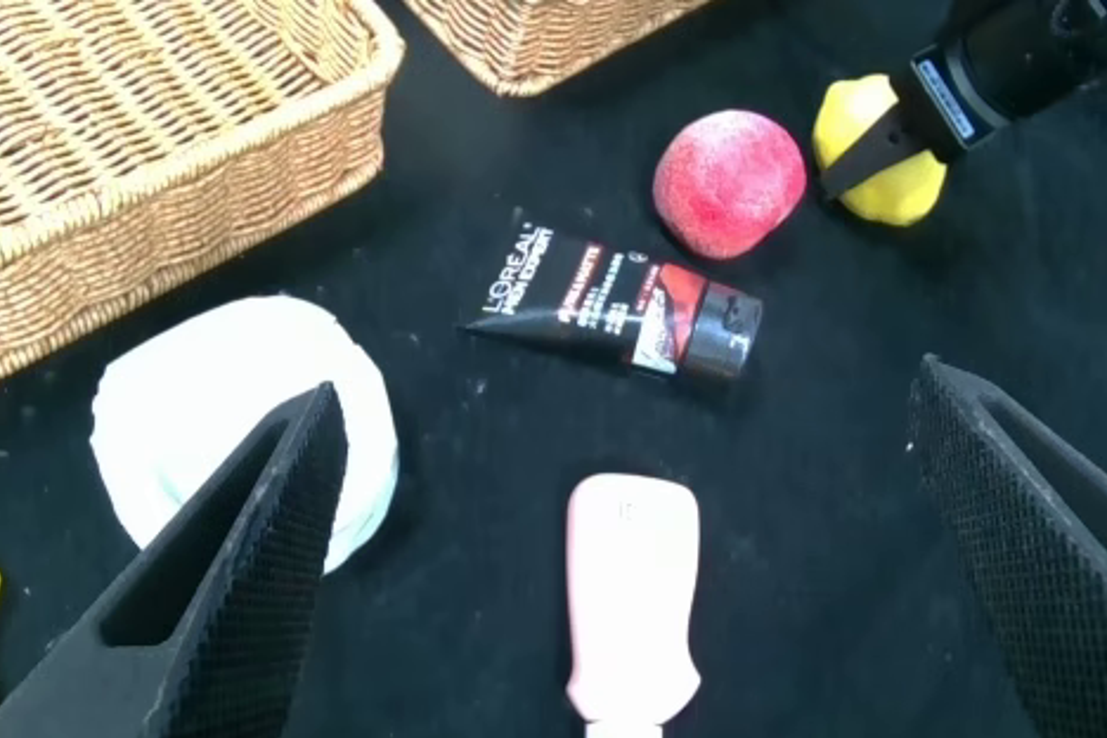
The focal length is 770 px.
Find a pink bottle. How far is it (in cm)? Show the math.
Location: (630, 590)
Edge pixels: (568, 630), (687, 630)
Span in pixels = 687 − 568 = 119 px
Actual span ≈ 4.6 cm
Depth = focal length × actual span ÷ span in pixels = 770 × 4.6 ÷ 119 = 29.8 cm
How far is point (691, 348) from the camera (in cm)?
33.2
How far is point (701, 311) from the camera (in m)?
0.334
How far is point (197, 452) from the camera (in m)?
0.267
